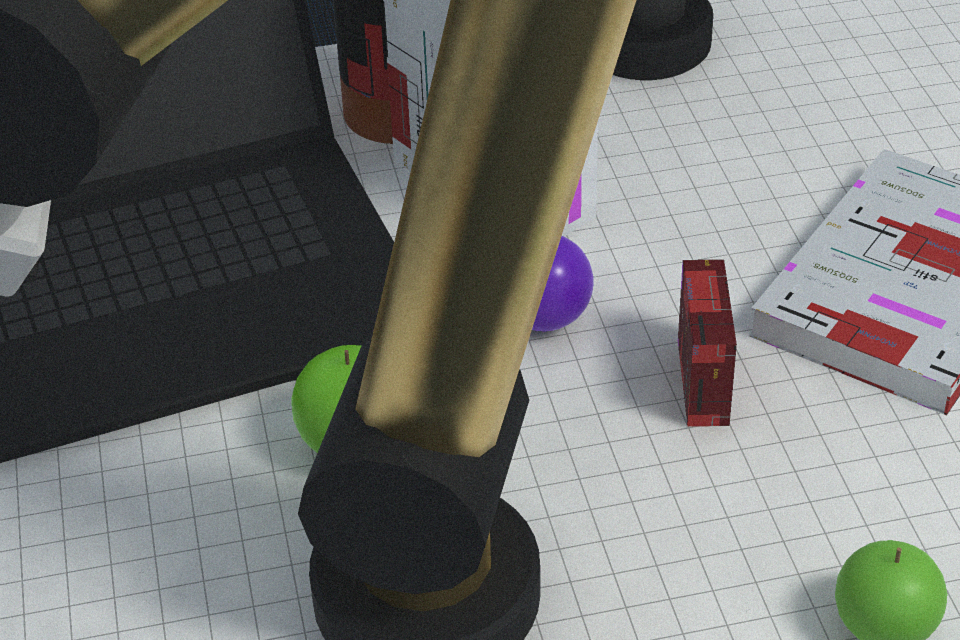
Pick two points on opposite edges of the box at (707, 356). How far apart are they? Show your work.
True span ≈ 10.5 cm
Endpoints: (705, 260), (709, 425)
Apparent span = √((709 - 705)² + (425 - 260)²) = 165 px
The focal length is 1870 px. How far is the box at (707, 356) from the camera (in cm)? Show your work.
Distance = focal length · true span / apparent span = 1870 · 10.5 / 165 = 119.0 cm
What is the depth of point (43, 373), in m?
1.220
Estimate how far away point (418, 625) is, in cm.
102.6
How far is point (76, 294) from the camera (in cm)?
127.6
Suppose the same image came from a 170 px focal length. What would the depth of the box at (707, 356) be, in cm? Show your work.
Distance = focal length · true span / apparent span = 170 · 10.5 / 165 = 10.8 cm
